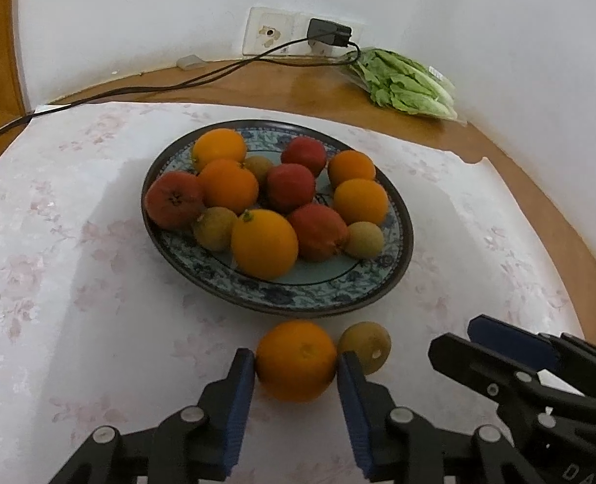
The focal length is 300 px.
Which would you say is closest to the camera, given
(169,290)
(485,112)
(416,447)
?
(416,447)

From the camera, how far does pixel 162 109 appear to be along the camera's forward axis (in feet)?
0.868

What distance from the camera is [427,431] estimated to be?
6.3 centimetres

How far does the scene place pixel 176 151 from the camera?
0.622 feet

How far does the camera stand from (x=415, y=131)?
384mm

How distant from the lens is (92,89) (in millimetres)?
284

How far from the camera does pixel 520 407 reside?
0.071 meters

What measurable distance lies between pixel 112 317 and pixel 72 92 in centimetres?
34.5

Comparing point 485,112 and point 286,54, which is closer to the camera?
point 286,54

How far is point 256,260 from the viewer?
13.6 centimetres

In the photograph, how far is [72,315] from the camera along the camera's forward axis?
4.62 inches

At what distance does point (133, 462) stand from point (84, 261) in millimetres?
123

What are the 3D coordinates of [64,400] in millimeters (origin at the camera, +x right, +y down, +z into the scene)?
(-107, 68, 91)

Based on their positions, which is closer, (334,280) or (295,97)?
(334,280)

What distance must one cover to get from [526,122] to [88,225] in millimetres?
723

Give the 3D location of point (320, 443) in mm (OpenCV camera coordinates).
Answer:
(11, 90, 113)

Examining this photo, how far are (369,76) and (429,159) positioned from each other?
18.8 centimetres

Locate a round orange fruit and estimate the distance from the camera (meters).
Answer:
(296,360), 0.106 meters
